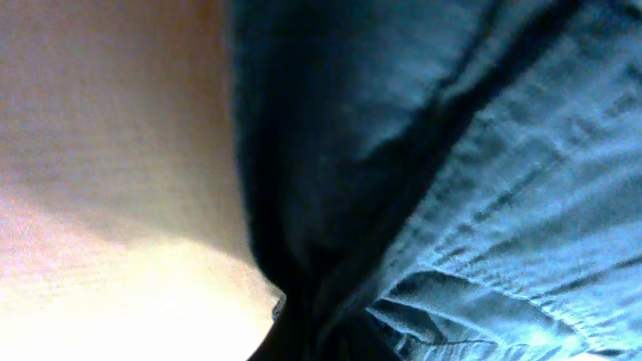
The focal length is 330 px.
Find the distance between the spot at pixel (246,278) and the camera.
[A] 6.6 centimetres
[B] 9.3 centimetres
[B] 9.3 centimetres
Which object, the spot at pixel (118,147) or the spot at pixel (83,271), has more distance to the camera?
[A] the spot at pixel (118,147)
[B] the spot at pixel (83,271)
[B] the spot at pixel (83,271)
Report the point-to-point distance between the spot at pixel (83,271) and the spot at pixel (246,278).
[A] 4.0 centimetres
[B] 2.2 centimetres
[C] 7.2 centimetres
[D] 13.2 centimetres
[A] 4.0 centimetres
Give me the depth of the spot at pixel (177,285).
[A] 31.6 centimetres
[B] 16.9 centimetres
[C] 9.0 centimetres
[C] 9.0 centimetres
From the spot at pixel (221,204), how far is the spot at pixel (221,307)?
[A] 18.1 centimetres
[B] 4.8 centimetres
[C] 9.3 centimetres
[B] 4.8 centimetres
